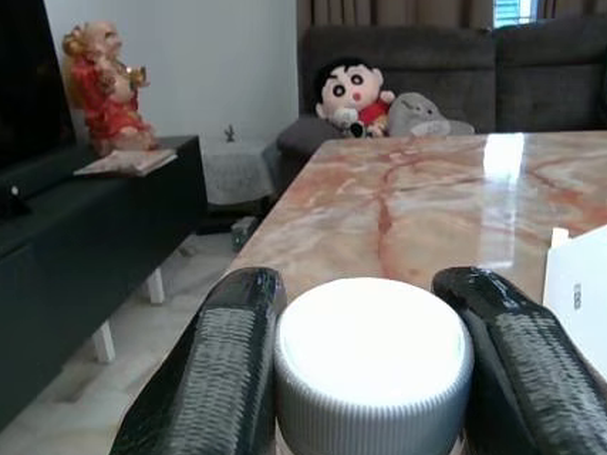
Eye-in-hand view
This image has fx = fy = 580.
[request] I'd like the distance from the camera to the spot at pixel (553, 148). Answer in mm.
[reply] 938
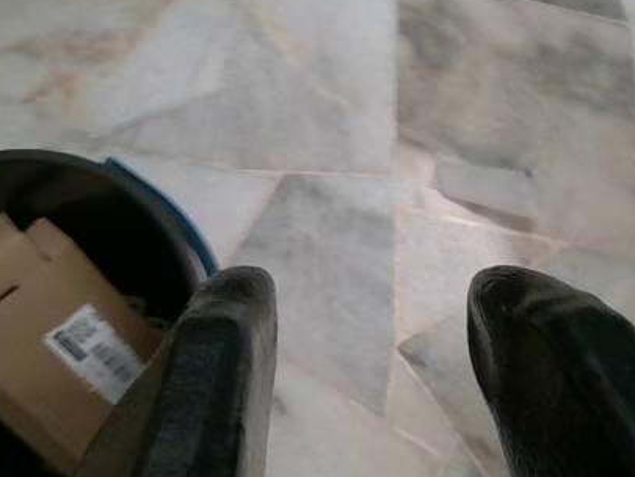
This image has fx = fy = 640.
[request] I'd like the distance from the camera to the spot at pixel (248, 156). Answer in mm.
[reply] 815
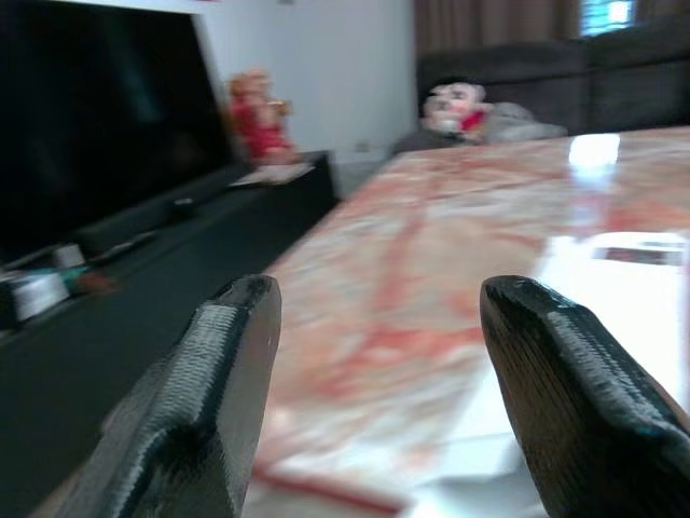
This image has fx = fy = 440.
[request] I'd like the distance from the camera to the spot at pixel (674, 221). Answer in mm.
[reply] 467
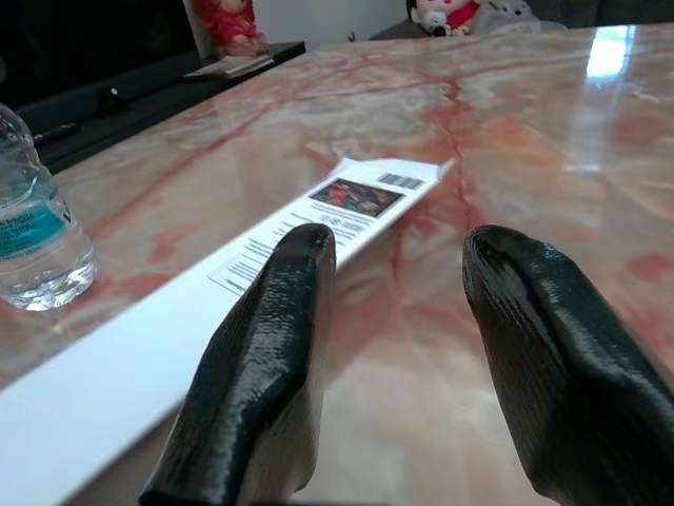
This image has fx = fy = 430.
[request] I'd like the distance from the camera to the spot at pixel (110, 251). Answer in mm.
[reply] 302
